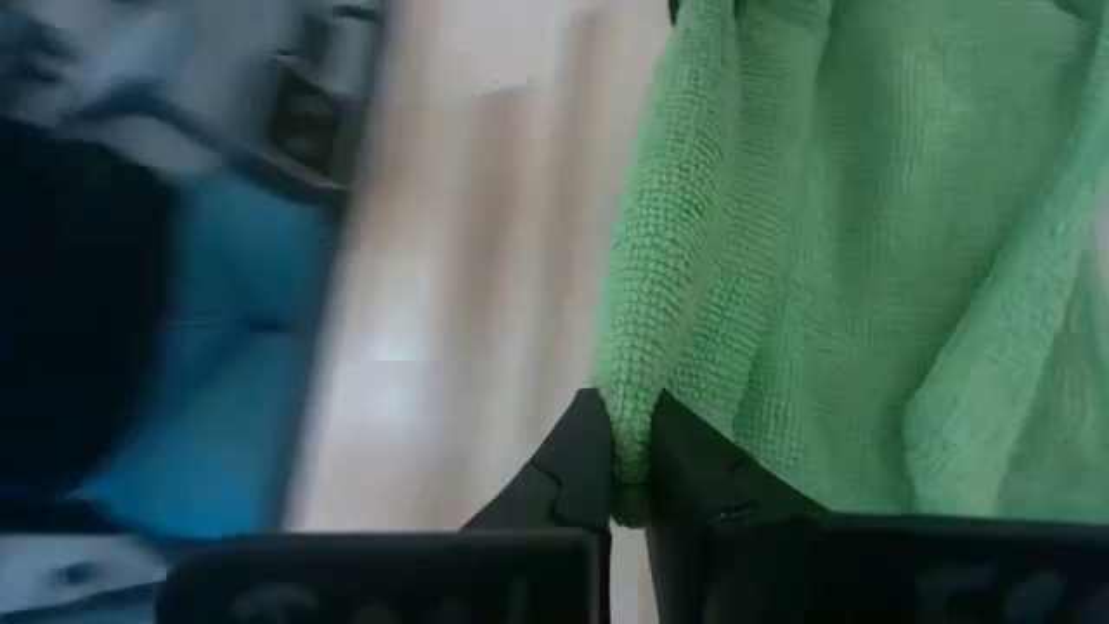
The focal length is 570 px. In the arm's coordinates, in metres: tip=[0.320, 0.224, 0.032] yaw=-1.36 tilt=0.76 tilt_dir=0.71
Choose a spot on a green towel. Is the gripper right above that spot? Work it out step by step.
Green towel: pixel (635, 371)
Going straight down, the gripper lands at: (675, 431)
Error right in the picture ≈ 0.008 m (measured in the arm's xy plane; from this camera angle, the point appears left of the landing spot)
Error up in the picture ≈ 0.005 m
Picture right, in the arm's axes = (cos(yaw), sin(yaw)) = (cos(-1.36), sin(-1.36)) = (0.209, -0.978)
Picture up, in the arm's axes = (-sin(yaw), cos(yaw)) = (0.978, 0.209)
Move = error right * picture right + error up * picture up = 0.008 * (0.209, -0.978) + 0.005 * (0.978, 0.209) = (0.007, -0.007) m
Goal = tip + move = (0.320, 0.224) + (0.007, -0.007) = (0.327, 0.217) m
Distance to move = sqrt(0.007^2 + (-0.007)^2) = 0.010 m
Lined up (within 0.02 m)? 0.010 < 0.02, so yes
